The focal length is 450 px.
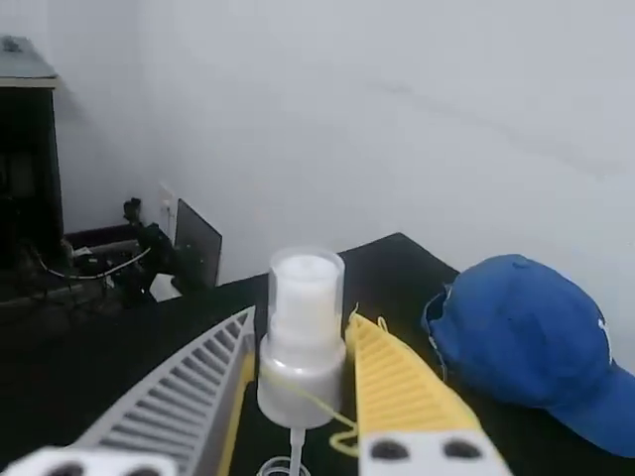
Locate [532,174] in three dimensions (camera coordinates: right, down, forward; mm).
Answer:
(295, -77, 594)

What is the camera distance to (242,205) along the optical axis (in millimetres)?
1191

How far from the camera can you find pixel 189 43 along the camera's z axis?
3.886 ft

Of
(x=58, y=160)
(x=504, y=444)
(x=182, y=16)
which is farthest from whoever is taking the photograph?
(x=58, y=160)

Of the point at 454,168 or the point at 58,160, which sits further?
the point at 58,160

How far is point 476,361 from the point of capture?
0.48m

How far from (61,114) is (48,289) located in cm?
62.2

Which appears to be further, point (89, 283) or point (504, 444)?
point (89, 283)

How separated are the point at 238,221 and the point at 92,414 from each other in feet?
2.75

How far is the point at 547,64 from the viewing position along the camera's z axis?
54.9 cm

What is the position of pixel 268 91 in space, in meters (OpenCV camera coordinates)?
(-0.084, -0.307, 0.985)

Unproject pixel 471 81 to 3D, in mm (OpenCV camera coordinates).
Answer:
(228, -209, 627)

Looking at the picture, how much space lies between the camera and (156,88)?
4.579 feet

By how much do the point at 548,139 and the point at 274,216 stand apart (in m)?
0.65

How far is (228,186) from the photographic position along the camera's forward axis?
4.007 ft

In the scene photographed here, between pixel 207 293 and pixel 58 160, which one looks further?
pixel 58 160

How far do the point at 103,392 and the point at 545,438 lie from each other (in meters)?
0.44

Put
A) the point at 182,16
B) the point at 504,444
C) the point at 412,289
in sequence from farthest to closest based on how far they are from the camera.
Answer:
the point at 182,16 → the point at 412,289 → the point at 504,444

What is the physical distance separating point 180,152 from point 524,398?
119.5 centimetres

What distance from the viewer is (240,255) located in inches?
49.72

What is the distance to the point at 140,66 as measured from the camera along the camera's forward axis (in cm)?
147.8

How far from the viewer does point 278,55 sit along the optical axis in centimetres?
93.0

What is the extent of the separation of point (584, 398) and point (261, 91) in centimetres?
82.4
